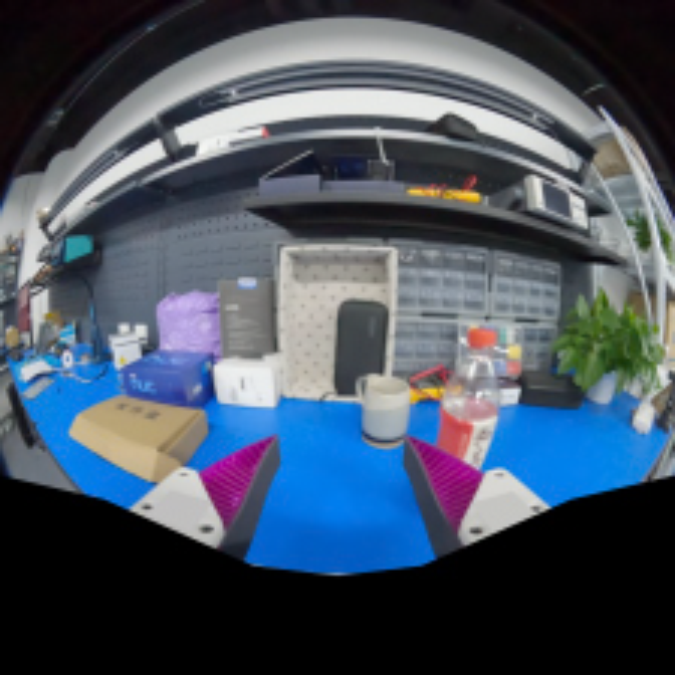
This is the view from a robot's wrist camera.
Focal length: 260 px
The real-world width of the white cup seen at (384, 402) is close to 7.4 cm.
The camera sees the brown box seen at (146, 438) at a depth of 27.8 cm.
